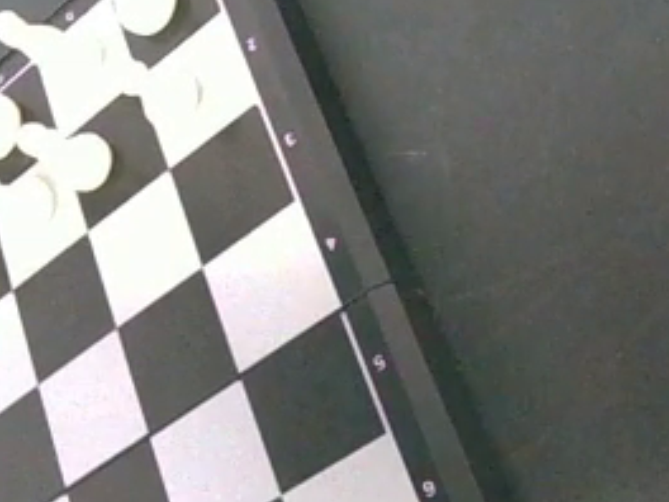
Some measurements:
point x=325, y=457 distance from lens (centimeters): 22.7
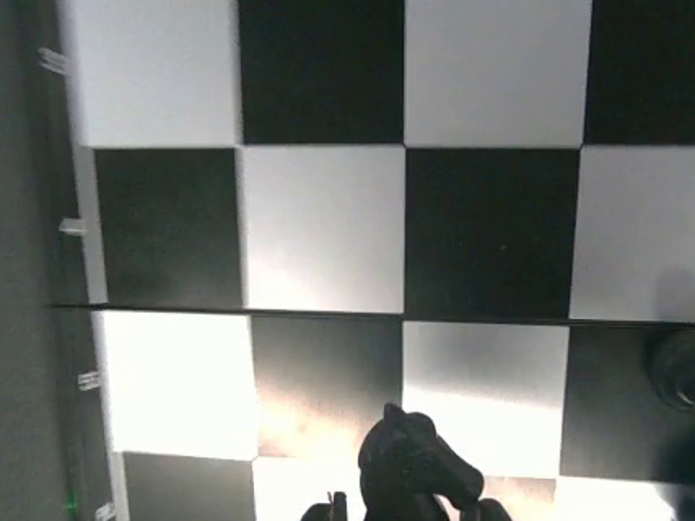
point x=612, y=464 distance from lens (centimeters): 12.0
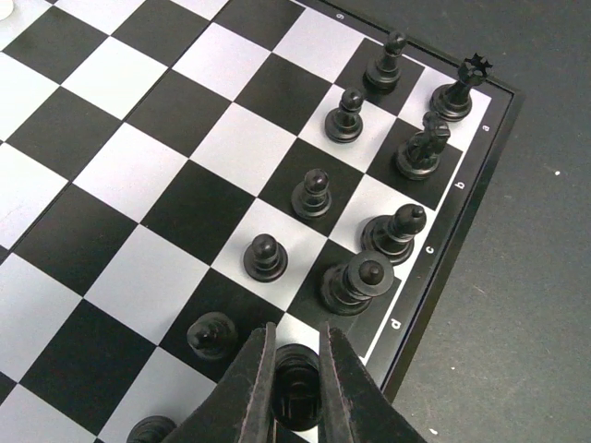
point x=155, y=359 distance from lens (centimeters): 12.0
